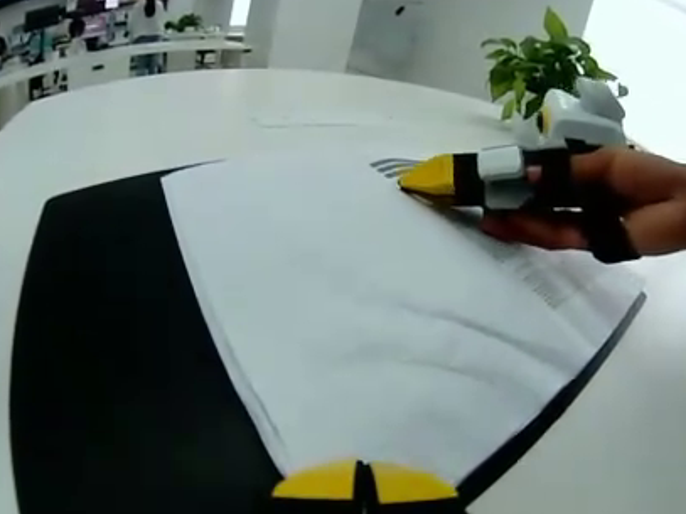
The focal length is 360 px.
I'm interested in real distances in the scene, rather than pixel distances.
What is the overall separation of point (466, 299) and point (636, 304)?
0.23 m

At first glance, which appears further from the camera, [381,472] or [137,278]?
[137,278]

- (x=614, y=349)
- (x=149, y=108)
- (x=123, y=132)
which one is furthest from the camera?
(x=149, y=108)

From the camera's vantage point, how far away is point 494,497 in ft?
0.36

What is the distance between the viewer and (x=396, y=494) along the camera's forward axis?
0.248 ft

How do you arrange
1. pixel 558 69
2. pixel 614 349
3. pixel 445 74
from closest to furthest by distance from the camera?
pixel 614 349
pixel 558 69
pixel 445 74

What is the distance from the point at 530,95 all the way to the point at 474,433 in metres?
0.88

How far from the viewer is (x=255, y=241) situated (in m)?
0.21

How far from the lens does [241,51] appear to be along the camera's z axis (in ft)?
6.64

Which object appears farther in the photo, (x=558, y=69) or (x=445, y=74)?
(x=445, y=74)

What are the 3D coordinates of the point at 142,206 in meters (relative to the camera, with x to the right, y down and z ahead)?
(-0.150, -0.042, 0.235)

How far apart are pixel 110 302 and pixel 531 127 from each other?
92.0 cm

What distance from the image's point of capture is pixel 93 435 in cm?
10.1

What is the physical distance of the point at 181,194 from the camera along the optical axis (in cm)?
25.3

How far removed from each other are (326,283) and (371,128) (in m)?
0.37

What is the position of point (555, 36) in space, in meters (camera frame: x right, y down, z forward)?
(0.554, -0.623, 0.698)

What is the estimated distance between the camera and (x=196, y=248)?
20.3 centimetres

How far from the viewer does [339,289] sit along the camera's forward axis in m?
0.19

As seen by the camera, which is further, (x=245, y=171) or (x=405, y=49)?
(x=405, y=49)

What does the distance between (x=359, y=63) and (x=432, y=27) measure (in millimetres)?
938

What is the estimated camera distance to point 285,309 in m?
0.17

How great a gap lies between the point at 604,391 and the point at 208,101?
61.9 cm

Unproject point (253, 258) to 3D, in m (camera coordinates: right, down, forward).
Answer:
(-0.052, 0.000, 0.203)
